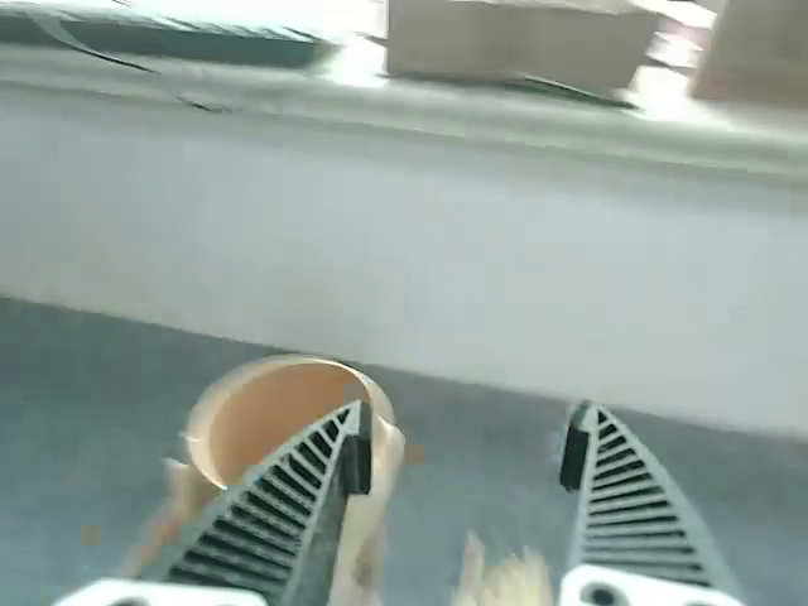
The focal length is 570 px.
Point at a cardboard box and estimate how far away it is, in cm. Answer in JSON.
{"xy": [590, 49], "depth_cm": 35.4}
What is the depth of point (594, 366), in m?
0.498
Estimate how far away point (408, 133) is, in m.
0.420
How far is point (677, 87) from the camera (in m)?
0.414
